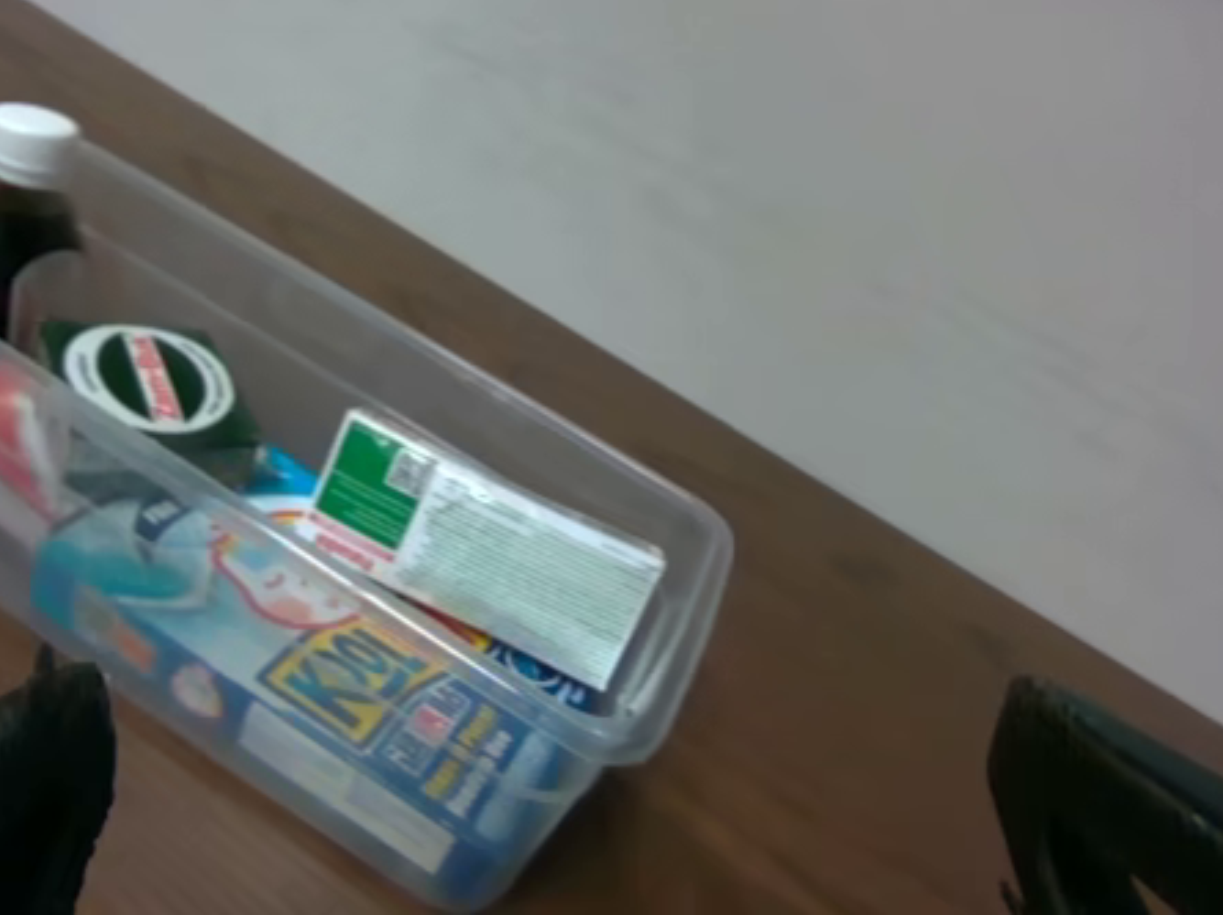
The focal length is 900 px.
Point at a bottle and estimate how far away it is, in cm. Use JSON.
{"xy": [17, 229], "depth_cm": 32.0}
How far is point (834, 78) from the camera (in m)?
0.54
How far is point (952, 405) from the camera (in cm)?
56.4
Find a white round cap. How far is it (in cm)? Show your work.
Location: (28, 133)
Edge pixels: (13, 183), (38, 107)
Apparent span = √((38 − 13)² + (183 − 107)²) = 80 px
Actual span ≈ 2.9 cm
Depth = focal length × actual span ÷ apparent span = 900 × 2.9 ÷ 80 = 32.6 cm
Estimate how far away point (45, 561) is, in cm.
26.9
